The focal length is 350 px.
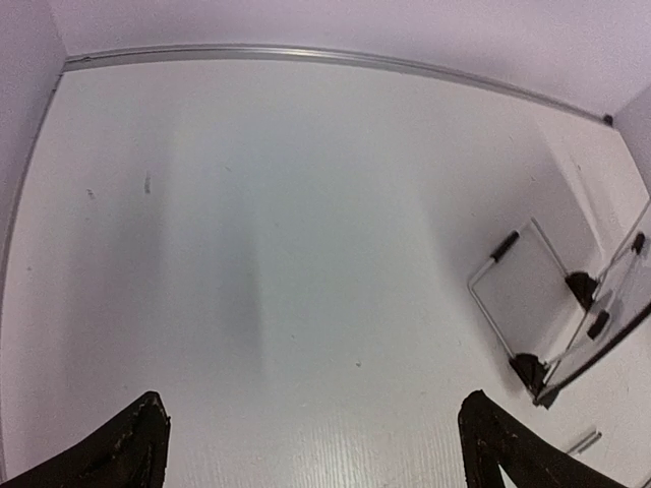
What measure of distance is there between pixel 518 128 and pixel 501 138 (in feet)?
0.19

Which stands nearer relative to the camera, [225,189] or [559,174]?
[225,189]

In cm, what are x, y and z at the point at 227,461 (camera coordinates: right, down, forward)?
(-7.3, 18.2, 23.6)

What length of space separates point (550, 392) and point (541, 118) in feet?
1.50

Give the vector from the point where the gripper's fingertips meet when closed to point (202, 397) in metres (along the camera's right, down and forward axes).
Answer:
(-0.093, 0.078, 0.159)

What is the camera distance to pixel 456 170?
39.6cm

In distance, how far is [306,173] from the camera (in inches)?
13.84

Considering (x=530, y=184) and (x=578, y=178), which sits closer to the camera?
(x=530, y=184)

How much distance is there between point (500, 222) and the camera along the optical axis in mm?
382

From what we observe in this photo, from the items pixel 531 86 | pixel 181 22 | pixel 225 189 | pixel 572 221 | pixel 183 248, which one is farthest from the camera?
pixel 531 86

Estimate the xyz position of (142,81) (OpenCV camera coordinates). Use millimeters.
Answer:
(-214, -192, 361)

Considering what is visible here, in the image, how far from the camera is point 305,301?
30.1 centimetres

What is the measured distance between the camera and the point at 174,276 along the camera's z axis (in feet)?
0.94

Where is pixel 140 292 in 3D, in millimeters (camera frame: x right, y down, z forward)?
(-154, 48, 274)

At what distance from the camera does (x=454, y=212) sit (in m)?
0.37

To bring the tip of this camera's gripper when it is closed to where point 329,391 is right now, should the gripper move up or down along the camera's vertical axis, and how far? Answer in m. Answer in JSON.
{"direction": "down", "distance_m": 0.079}

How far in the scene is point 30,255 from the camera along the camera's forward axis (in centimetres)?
25.9

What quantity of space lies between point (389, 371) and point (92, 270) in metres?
0.28

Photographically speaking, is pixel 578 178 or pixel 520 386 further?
pixel 578 178

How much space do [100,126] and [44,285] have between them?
0.19m

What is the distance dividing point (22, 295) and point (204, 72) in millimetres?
326

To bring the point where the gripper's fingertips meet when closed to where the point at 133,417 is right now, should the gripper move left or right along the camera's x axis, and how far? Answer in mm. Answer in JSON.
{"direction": "left", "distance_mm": 49}

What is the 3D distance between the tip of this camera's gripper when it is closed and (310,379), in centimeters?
19.4

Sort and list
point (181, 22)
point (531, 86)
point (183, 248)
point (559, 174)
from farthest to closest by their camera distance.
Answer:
point (531, 86)
point (559, 174)
point (181, 22)
point (183, 248)

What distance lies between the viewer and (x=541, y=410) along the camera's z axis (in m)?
0.30

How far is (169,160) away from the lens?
12.87 inches

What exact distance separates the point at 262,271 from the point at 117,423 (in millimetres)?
235
